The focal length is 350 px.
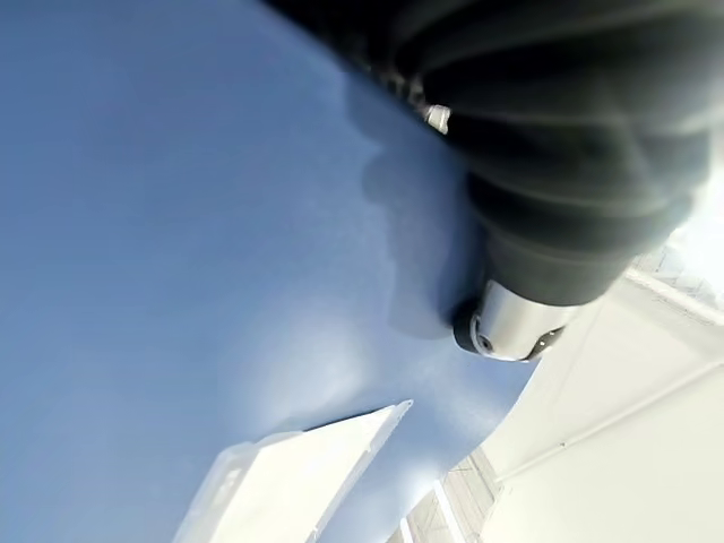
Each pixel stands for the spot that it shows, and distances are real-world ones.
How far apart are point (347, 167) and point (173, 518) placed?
0.354 ft

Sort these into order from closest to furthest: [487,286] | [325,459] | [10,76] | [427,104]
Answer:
[10,76] → [427,104] → [487,286] → [325,459]

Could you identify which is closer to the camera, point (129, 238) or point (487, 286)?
point (129, 238)

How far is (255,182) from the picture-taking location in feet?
0.218

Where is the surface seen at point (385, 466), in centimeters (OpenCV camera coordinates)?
(0.7, 8.2, 16.5)

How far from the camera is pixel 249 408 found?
10.8 cm

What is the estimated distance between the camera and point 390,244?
0.283 feet

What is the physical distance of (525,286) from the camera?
0.269 ft

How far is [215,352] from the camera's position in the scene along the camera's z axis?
9.1cm

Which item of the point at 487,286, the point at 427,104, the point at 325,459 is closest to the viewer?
the point at 427,104

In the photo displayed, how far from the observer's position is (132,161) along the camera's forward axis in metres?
0.060

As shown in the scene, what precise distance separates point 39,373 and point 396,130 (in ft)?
0.280

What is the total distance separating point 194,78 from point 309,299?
0.051 meters

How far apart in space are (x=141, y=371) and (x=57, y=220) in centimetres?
3.8

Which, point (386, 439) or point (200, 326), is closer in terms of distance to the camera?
point (200, 326)

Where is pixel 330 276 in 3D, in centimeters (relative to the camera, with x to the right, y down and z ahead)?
(-1.0, -0.4, 8.8)

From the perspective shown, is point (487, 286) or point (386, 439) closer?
point (487, 286)

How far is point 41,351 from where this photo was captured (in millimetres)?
69

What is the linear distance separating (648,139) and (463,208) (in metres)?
0.043

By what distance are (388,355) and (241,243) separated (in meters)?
0.063

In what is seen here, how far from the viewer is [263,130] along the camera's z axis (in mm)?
63

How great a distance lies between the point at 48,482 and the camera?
0.287 feet

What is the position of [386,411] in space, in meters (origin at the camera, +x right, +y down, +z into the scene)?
(0.007, 0.047, 0.137)
